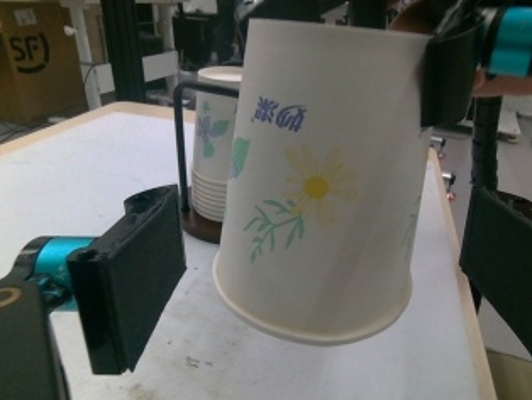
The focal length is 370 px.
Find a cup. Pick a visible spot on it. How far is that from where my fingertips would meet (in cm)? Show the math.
Where the fingertips would meet: pixel (321, 227), depth ≈ 11.4 cm
Cup: pixel (331, 146), depth ≈ 7.9 cm
Forward = object depth - fingertip depth = 7.9 - 11.4 = -3.5 cm
Right of the fingertips ≈ -0.1 cm
Down from the fingertips ≈ -2.0 cm
Straight-line distance = sqrt(forward^2 + right^2 + down^2) = sqrt((-3.5)^2 + (-0.1)^2 + (-2.0)^2) = 4.0 cm
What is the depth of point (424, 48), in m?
0.074
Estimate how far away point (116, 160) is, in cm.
44.1
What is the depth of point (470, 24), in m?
0.075
